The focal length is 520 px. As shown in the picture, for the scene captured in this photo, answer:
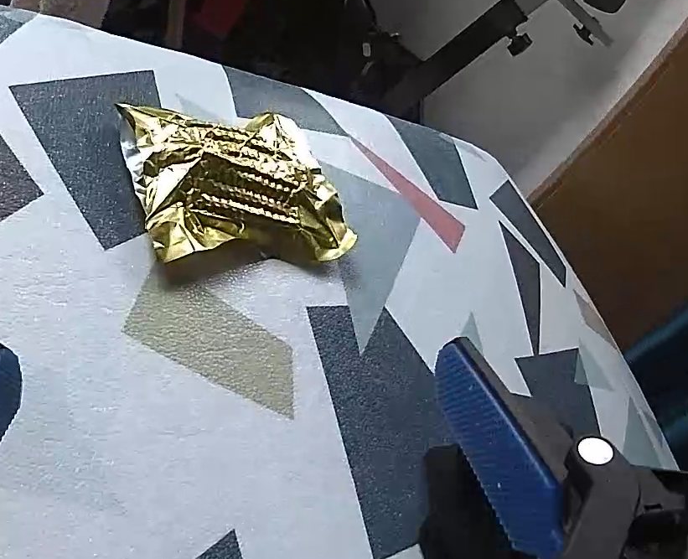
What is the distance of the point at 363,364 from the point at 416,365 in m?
0.042

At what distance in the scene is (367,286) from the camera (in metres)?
0.325

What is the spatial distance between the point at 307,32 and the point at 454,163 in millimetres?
673

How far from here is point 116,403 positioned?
18.8 cm

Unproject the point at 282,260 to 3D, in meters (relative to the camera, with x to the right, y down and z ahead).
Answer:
(-0.035, -0.011, 0.292)

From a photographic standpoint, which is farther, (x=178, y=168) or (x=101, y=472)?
(x=178, y=168)

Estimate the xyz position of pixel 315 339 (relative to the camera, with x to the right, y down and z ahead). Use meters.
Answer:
(-0.014, 0.032, 0.274)

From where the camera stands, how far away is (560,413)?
1.238ft

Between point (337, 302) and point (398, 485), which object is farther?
point (337, 302)

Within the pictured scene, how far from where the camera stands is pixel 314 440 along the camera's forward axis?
0.780 ft

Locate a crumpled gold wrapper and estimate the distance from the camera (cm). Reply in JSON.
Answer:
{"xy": [241, 183], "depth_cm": 27.3}

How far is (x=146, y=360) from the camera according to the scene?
0.207 meters

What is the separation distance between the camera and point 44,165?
0.739ft

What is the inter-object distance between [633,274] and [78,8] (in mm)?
849

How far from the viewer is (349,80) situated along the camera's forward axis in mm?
1002

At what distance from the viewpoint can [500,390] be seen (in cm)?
10.2

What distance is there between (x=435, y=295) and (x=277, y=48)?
90.9 cm

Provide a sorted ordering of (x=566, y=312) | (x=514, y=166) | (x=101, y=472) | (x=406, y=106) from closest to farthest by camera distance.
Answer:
1. (x=101, y=472)
2. (x=566, y=312)
3. (x=406, y=106)
4. (x=514, y=166)
